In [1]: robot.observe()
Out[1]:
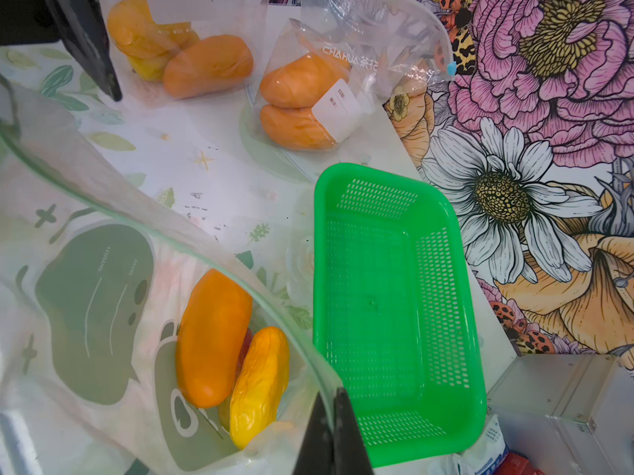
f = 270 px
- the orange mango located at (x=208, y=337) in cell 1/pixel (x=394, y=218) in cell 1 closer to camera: the orange mango located at (x=208, y=337) in cell 1
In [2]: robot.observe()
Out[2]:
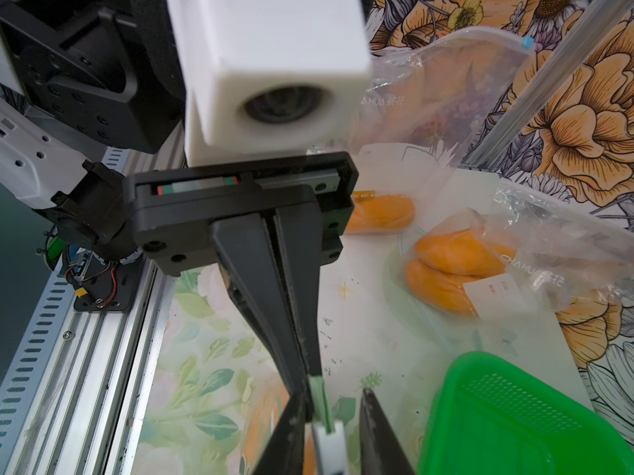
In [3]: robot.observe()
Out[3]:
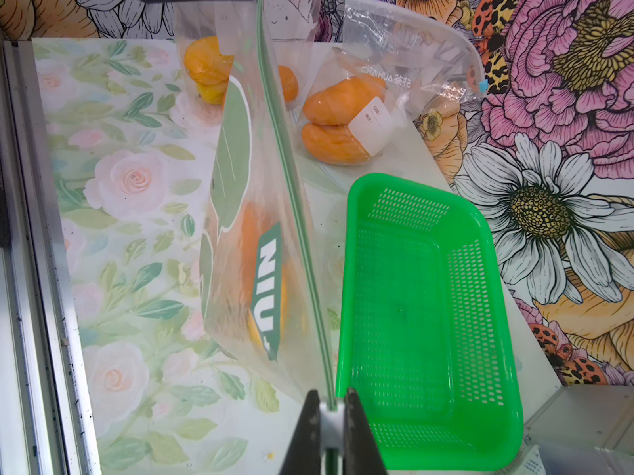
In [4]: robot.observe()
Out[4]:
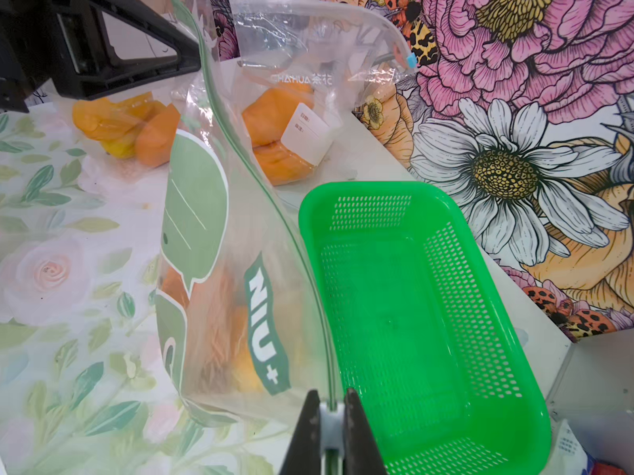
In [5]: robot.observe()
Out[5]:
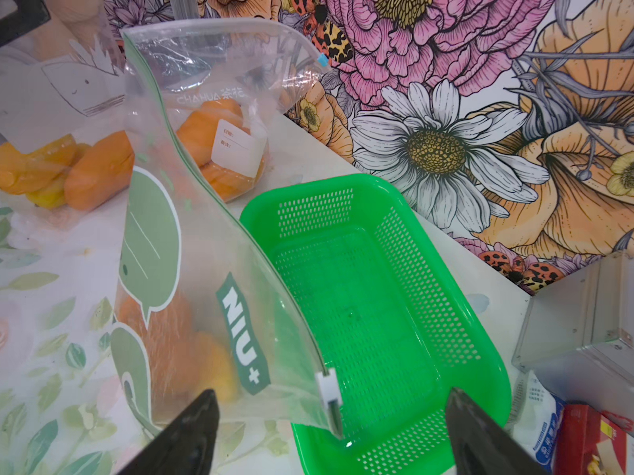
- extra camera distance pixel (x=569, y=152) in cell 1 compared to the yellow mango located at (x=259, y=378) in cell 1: 11.2 cm
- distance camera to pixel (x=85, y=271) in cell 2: 40.7 cm
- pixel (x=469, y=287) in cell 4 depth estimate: 37.9 cm
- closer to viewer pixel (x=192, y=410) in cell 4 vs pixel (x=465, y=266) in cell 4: pixel (x=192, y=410) in cell 4
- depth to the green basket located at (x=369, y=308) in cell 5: 42.3 cm
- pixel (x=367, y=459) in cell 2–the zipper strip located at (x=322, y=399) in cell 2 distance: 2.9 cm
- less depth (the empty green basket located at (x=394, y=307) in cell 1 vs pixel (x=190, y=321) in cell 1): pixel (x=190, y=321) in cell 1
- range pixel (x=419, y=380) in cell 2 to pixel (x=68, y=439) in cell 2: 46.3 cm
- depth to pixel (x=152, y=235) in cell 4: 40.8 cm
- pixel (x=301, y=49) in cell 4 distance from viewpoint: 32.8 cm
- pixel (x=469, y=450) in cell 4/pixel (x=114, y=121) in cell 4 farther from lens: pixel (x=114, y=121) in cell 4
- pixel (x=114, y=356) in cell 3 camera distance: 33.9 cm
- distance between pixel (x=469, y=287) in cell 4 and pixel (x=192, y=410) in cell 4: 39.3 cm
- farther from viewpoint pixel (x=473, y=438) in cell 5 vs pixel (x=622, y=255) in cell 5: pixel (x=622, y=255) in cell 5
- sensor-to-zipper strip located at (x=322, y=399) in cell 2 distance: 9.7 cm
